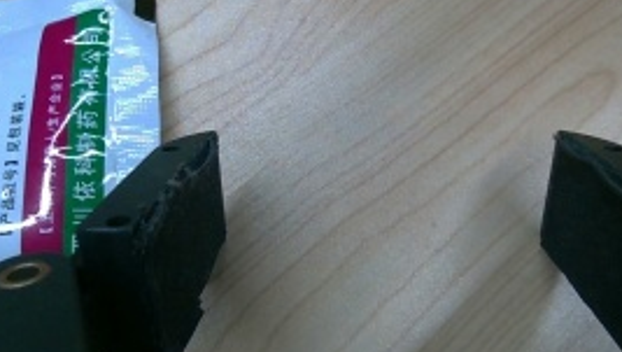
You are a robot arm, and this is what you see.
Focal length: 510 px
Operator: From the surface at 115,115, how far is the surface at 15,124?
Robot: approx. 0.018 meters
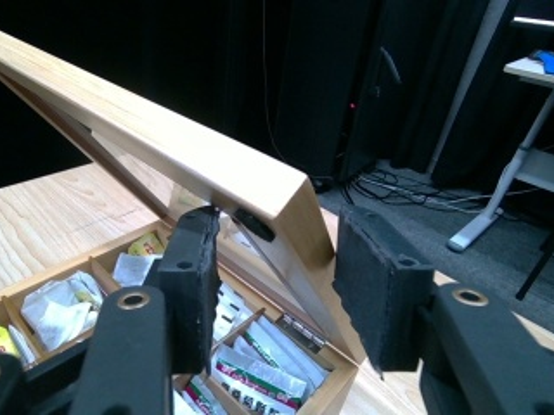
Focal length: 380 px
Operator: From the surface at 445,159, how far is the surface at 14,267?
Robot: approx. 2.102 meters
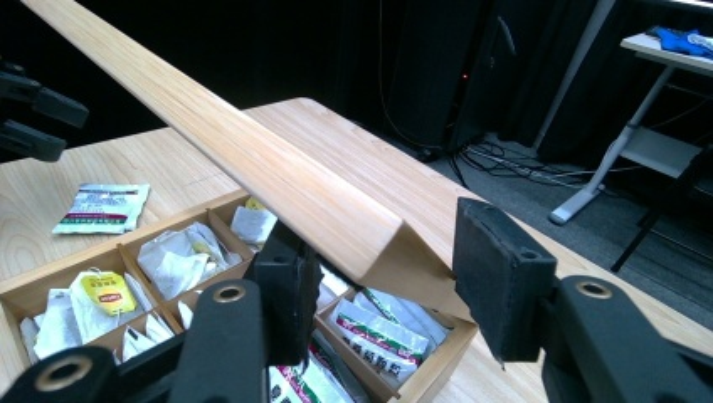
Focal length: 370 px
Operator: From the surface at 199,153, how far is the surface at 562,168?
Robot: approx. 2.023 meters
